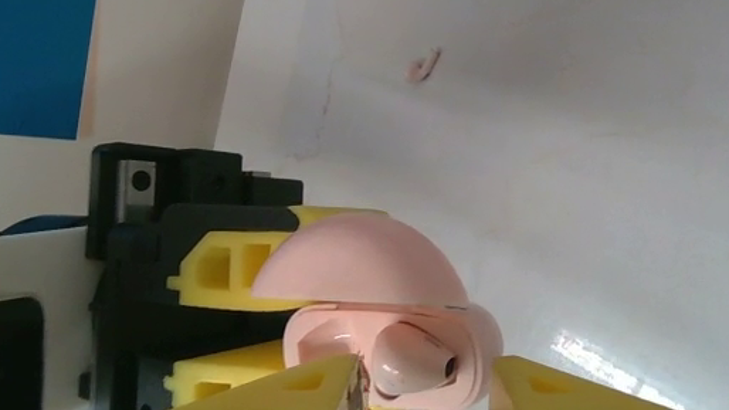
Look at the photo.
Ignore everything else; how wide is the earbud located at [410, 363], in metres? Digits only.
0.015
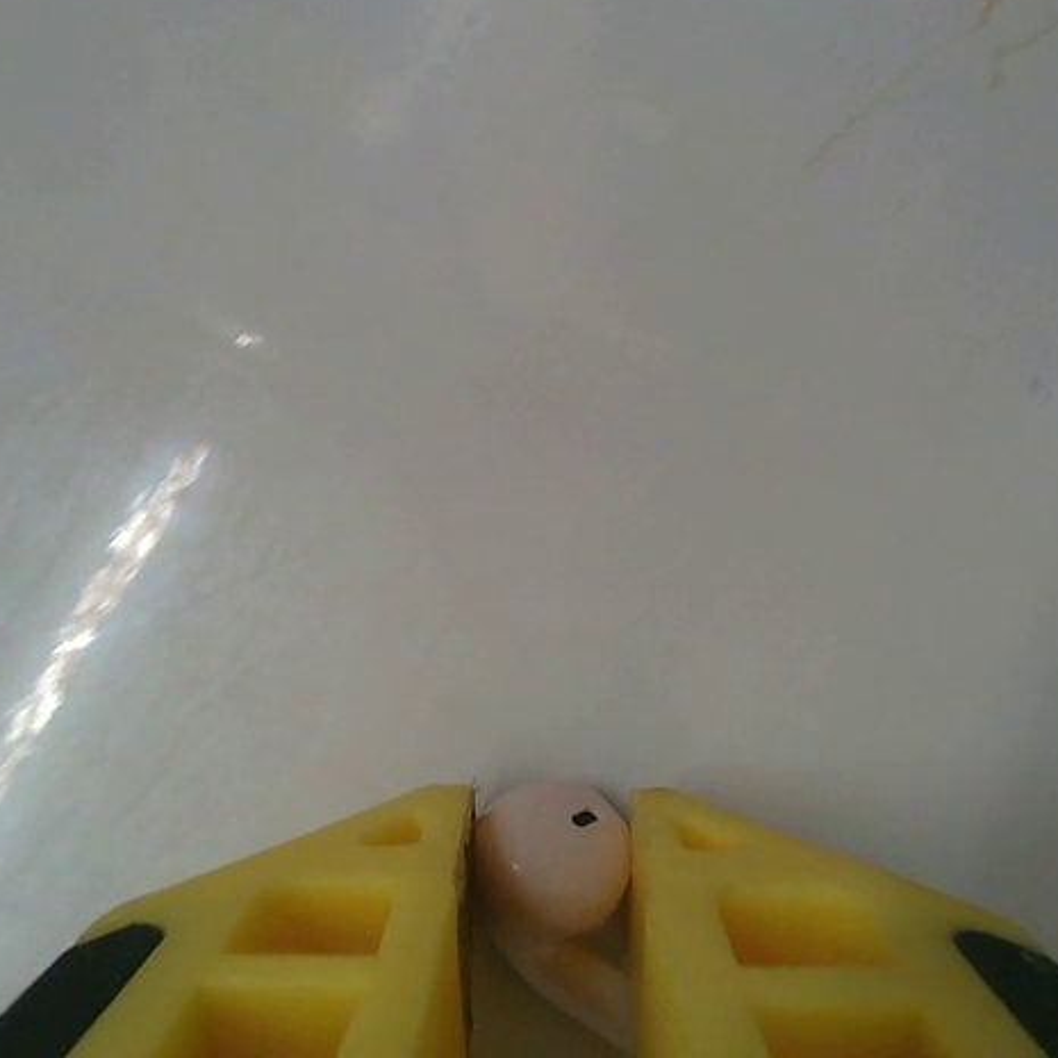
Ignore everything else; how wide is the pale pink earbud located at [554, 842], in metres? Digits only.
0.012
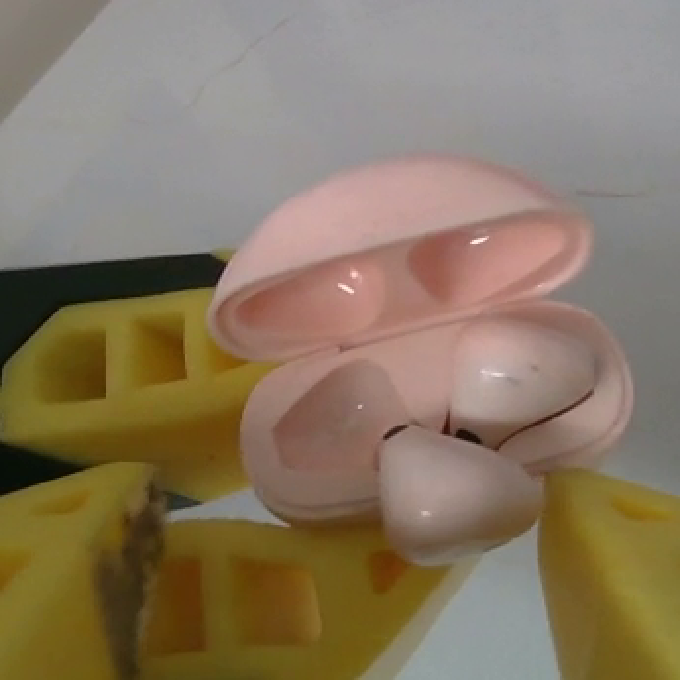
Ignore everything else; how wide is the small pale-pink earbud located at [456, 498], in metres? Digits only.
0.016
